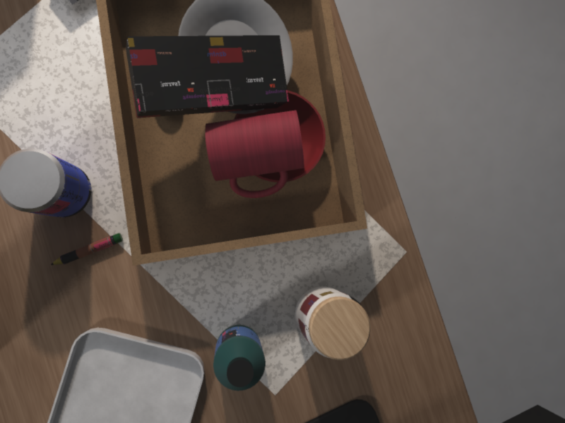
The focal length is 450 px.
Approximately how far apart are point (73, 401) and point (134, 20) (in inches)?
21.04

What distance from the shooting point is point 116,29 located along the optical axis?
0.618 m

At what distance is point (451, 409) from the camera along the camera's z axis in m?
0.665

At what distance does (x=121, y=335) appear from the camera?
609 mm

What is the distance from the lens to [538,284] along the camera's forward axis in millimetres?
1540

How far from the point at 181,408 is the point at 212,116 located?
1.342 ft

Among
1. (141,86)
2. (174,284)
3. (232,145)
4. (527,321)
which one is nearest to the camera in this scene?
(141,86)

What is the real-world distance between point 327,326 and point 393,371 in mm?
190

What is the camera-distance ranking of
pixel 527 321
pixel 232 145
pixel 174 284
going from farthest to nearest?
pixel 527 321, pixel 174 284, pixel 232 145

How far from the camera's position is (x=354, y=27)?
60.33 inches

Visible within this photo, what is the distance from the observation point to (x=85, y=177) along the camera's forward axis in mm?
609

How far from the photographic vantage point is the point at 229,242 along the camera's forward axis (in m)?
0.572

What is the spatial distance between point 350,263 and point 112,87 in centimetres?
40.0

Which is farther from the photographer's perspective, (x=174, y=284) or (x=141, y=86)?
(x=174, y=284)

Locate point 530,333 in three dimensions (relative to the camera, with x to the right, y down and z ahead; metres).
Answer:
(0.829, 0.410, 1.524)

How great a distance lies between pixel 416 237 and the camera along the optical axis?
150.4 cm

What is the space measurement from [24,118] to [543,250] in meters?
1.572

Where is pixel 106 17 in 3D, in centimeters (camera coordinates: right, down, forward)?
(-22.2, -24.6, 57.6)

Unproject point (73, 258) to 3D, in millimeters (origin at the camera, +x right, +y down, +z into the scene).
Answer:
(-280, 63, 611)

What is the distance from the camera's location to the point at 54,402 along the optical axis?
59.0cm

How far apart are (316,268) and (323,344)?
143mm

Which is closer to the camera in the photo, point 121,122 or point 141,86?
point 141,86
